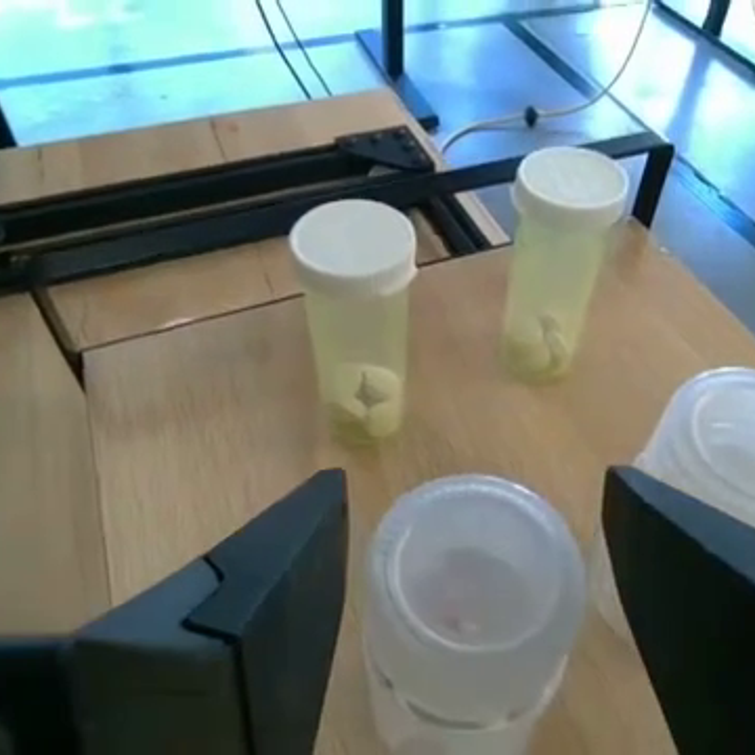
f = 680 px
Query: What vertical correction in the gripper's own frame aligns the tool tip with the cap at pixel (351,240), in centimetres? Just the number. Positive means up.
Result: 3.2
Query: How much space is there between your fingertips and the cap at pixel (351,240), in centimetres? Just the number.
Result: 6.5
